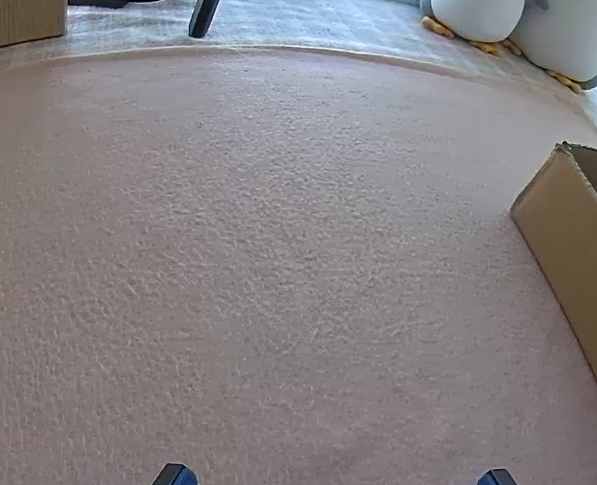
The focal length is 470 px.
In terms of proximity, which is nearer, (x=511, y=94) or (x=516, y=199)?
(x=516, y=199)

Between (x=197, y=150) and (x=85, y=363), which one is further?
(x=197, y=150)

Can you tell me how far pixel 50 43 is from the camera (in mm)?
319

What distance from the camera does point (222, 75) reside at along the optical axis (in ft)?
1.039

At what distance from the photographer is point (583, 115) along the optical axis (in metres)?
0.470

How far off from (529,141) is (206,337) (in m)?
0.331

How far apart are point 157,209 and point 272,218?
0.189 feet

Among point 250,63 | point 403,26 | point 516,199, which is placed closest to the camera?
point 516,199

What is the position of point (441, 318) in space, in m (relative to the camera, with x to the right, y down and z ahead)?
(0.070, 0.036, 0.219)

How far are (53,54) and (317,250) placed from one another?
0.873ft

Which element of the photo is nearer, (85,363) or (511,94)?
(85,363)

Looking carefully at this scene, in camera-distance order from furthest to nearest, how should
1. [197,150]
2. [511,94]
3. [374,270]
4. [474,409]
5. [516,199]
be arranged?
[511,94]
[516,199]
[197,150]
[374,270]
[474,409]

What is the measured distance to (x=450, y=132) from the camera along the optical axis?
1.106 feet

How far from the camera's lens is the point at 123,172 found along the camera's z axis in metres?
0.236

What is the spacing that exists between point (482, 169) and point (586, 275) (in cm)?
11.8

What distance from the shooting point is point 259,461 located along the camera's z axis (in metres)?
0.157

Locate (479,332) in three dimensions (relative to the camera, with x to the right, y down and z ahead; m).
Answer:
(0.091, 0.043, 0.220)

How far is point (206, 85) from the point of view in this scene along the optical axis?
304mm

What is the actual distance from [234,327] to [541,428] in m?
0.154

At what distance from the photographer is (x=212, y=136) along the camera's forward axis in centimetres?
26.8

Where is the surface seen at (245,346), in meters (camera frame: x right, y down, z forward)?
(-0.022, 0.042, 0.187)

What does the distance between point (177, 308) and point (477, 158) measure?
24.2 cm

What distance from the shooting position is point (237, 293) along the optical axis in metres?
0.202
